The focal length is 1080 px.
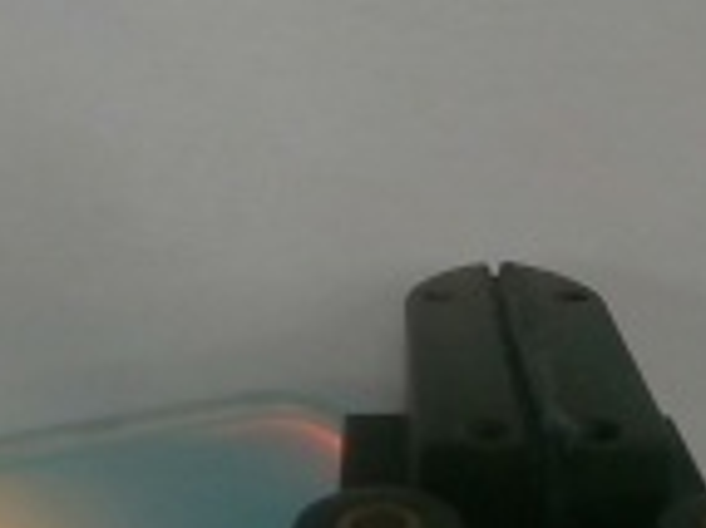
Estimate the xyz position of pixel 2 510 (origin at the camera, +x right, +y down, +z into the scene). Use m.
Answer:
(-0.037, 0.026, 0.114)

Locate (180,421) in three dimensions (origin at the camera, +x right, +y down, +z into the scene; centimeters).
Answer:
(-1.8, 1.7, 11.4)

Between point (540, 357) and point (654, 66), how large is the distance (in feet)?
0.156

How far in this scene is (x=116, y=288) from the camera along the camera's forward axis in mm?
118

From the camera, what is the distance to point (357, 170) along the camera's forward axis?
0.385ft

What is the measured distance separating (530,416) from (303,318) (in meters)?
0.042

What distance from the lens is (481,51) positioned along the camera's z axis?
119 millimetres

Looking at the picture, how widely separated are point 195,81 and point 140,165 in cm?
1.1

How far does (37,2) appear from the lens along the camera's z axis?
12.6 cm

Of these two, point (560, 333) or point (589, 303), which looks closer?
point (560, 333)

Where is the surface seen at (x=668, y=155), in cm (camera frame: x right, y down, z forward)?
(3.4, -1.1, 11.4)

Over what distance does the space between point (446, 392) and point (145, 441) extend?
0.150 feet

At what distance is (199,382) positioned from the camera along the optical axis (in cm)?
11.4

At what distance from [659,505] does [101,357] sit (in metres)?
0.065

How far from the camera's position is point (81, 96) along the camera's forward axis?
0.404 ft

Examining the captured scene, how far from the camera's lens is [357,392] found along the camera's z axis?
11.2 cm

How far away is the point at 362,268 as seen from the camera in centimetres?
11.5

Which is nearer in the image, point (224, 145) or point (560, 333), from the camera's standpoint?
point (560, 333)

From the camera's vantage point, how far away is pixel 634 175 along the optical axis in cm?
11.4

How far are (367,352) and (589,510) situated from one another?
0.140ft
